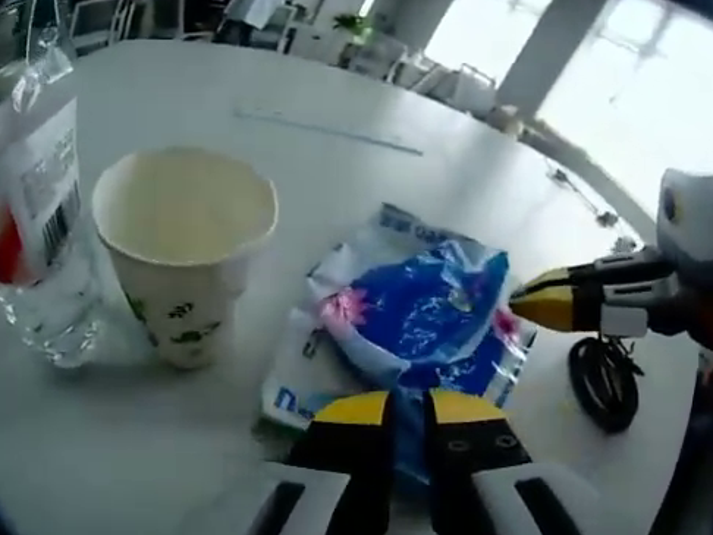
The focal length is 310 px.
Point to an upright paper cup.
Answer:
[188,258]

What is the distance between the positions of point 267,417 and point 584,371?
0.862 feet

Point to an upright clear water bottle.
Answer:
(25,213)

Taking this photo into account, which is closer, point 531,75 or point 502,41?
point 531,75

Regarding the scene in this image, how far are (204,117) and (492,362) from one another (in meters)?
0.382

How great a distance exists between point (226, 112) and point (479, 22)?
13.002 feet

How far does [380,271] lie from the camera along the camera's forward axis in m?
0.194

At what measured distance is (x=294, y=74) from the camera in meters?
0.588

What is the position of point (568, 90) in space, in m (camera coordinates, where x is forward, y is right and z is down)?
(1.889, 1.768, -1.542)

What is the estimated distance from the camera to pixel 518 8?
2170 millimetres

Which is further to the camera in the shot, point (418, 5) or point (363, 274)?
point (418, 5)

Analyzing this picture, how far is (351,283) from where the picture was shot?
18.9 centimetres

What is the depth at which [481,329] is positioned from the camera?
0.164 m

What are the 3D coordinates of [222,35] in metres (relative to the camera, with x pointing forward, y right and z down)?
(1.814, -1.159, -1.816)

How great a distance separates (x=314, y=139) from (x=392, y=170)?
0.341 ft

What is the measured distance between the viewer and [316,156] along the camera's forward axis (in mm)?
328

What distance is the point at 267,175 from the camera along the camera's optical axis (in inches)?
10.56

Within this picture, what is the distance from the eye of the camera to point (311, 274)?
0.181 metres

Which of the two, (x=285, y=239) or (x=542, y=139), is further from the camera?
(x=542, y=139)
